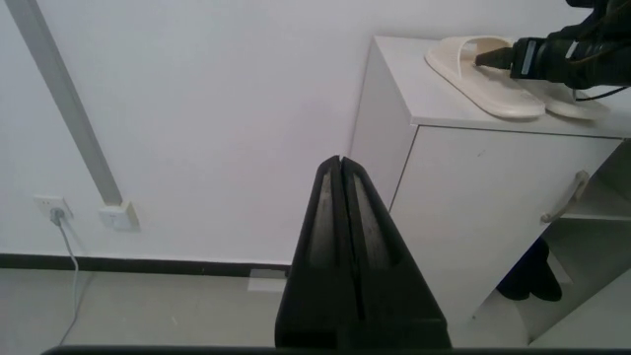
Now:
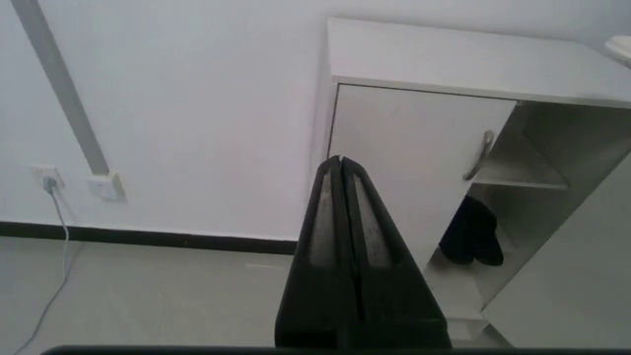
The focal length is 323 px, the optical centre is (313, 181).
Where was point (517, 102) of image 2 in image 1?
[621, 140]
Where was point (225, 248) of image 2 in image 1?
[245, 275]
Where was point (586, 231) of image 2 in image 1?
out of view
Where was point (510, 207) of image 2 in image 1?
[561, 233]
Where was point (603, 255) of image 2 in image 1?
out of view
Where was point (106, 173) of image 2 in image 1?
[119, 202]
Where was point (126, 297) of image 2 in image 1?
[142, 333]
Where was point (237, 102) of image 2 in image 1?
[265, 126]
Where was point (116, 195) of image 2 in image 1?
[130, 225]
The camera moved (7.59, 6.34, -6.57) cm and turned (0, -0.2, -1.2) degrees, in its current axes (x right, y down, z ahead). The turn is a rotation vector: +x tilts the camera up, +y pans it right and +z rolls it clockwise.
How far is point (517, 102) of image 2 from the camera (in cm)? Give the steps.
Match in image 1: (621, 140)
Lens distortion: small
Corrected for the turn = (621, 140) rotated by (0, 0.2, 1.2) degrees = (624, 146)
Disparity in x = 624 - 517 = 107 px
Pixels from centre = 624 - 313 = 311 px
Depth = (focal length * move right - pixels from centre * move ahead) / disparity = (323 * 7.59 - 311 * (-6.57)) / 107 = (2451.57 - (-2043.27)) / 107 = 4494.84 / 107 = 42.0 cm
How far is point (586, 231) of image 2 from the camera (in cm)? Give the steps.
Match in image 1: out of view, so can't triangulate
Estimated depth ≈ 56.8 cm
